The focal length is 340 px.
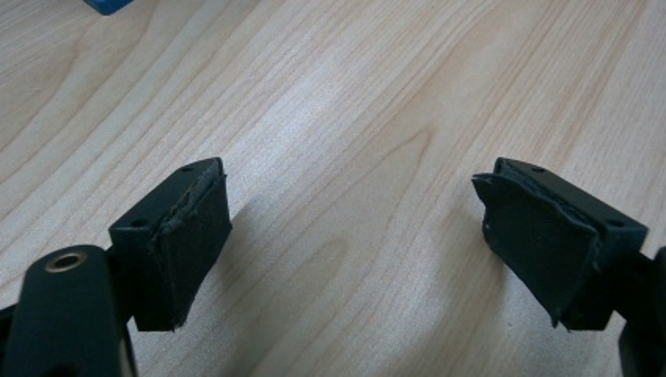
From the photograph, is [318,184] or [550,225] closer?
[550,225]

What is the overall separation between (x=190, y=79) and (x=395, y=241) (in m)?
0.094

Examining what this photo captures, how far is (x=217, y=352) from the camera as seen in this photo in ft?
0.292

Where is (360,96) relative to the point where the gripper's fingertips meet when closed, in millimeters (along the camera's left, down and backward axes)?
(-5, -29, -15)

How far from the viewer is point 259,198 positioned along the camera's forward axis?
107 mm

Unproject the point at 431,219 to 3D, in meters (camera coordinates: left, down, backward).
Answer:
(-0.030, 0.009, -0.104)

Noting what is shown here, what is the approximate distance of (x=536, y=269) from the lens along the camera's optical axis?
6.7 cm

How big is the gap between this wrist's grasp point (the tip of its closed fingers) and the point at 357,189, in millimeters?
6

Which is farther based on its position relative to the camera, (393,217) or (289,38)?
(289,38)

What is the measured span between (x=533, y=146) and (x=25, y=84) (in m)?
0.183

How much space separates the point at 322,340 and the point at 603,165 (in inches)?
4.18

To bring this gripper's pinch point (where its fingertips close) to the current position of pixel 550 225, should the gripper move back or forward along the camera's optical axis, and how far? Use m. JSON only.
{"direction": "back", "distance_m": 0.045}

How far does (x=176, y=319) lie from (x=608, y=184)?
0.130 meters

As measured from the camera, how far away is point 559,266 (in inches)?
2.42

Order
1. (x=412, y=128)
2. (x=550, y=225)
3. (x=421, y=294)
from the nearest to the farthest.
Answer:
1. (x=550, y=225)
2. (x=421, y=294)
3. (x=412, y=128)

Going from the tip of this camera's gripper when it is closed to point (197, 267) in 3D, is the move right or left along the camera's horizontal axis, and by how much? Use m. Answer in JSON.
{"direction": "left", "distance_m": 0.035}

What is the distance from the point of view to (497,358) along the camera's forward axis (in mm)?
88

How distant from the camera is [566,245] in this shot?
6.0cm

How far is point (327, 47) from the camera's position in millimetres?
132

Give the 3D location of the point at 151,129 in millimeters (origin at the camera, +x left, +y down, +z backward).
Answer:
(63, -20, -117)

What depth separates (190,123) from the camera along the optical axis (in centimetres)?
11.8

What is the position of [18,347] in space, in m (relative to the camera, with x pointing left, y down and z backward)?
(0.043, 0.022, -0.046)

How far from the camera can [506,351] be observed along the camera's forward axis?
0.292 feet

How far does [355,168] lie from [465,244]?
41 mm

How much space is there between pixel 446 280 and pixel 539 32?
0.110m

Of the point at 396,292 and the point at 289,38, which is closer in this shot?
the point at 396,292

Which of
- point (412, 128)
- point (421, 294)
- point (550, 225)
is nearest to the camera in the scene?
point (550, 225)
